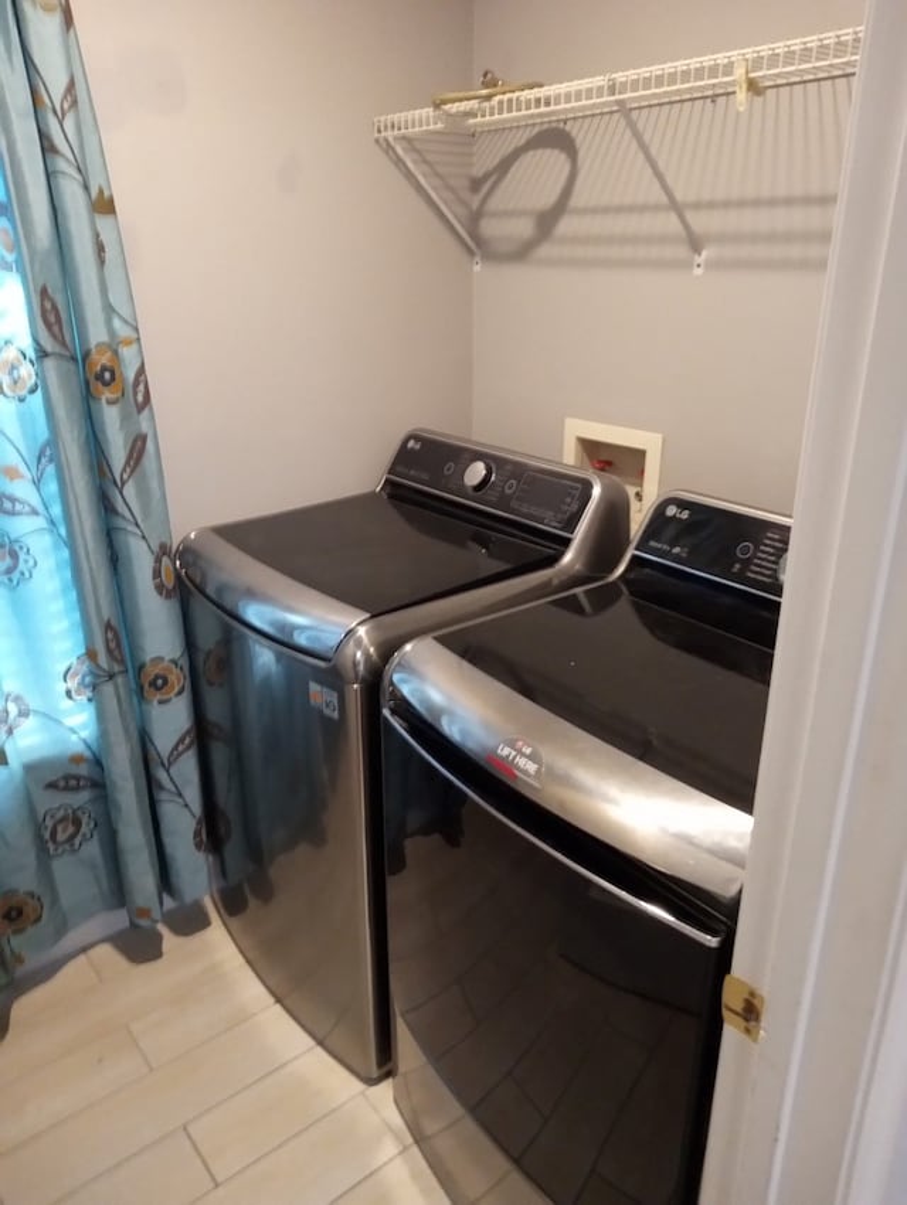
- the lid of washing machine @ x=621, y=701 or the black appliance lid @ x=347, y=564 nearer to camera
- The lid of washing machine is nearer the lens.
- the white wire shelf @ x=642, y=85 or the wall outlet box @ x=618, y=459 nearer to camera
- The white wire shelf is nearer the lens.
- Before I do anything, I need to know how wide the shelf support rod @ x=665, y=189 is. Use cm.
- The shelf support rod @ x=665, y=189: about 1.5cm.
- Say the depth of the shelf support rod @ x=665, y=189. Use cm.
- Roughly 212.8cm.
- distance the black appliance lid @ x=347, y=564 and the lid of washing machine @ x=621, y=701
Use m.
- 0.670m or so.
